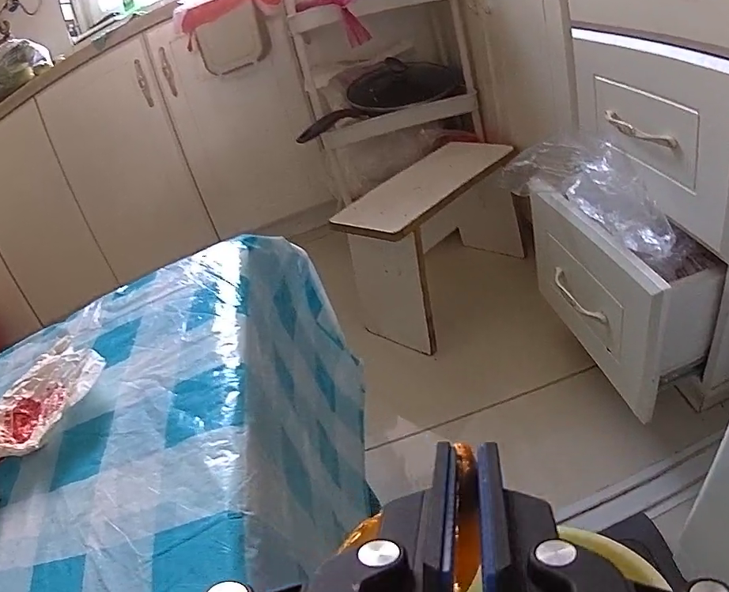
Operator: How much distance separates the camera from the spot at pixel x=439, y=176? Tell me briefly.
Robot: Around 34.4 inches.
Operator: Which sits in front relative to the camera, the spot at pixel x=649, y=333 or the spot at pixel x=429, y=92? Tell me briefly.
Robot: the spot at pixel x=649, y=333
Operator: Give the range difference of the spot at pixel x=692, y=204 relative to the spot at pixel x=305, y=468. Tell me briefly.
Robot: Looks like 3.6 inches.
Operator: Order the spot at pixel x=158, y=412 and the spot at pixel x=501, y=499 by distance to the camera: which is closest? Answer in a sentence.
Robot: It looks like the spot at pixel x=501, y=499 is nearer.
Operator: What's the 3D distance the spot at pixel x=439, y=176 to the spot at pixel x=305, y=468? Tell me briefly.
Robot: Straight line: 25.8 inches.
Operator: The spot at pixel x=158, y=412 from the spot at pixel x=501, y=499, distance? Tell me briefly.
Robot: Close to 10.2 inches.
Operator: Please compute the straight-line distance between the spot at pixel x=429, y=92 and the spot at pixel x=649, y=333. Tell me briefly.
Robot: Just about 31.7 inches.
